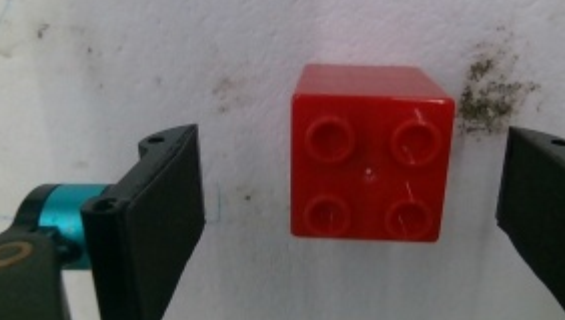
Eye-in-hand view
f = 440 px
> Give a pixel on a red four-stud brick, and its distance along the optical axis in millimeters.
371,153, 88 mm
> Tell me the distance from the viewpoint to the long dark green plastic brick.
not in the image
